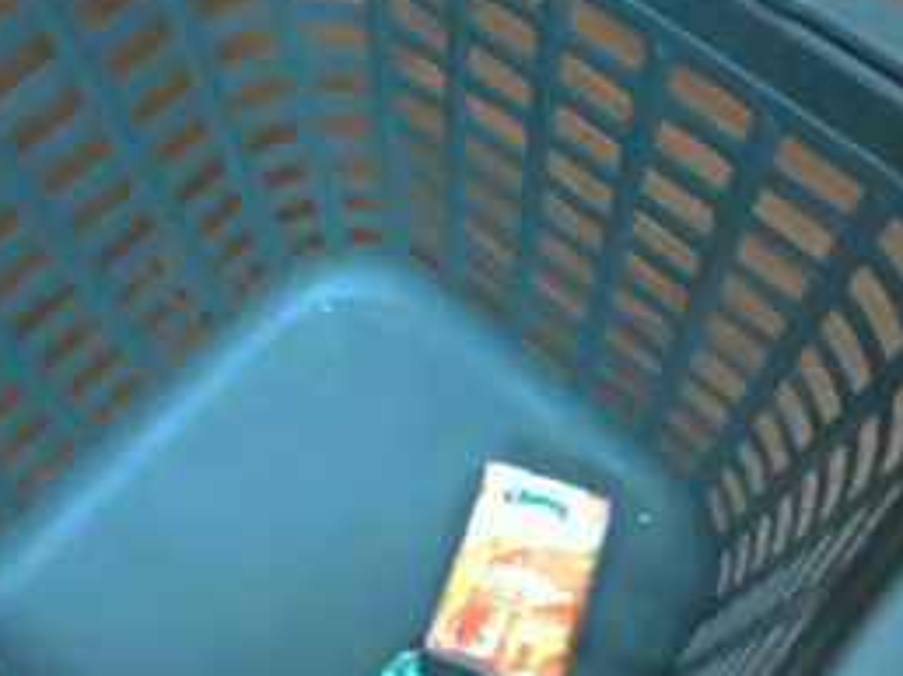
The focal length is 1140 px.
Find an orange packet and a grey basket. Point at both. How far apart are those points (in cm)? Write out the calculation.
Orange packet: at (512, 607), depth ≈ 41.6 cm
Grey basket: at (246, 145), depth ≈ 41.3 cm
Gap across the image ≈ 19.4 cm
Depth gap = 41.6 - 41.3 = 0.3 cm
Total distance = √(gap across the image² + depth gap²) = √(19.4² + 0.3²) = 19.4 cm
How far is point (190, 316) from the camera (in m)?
0.451
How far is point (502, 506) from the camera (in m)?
0.433
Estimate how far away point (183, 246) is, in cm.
42.4
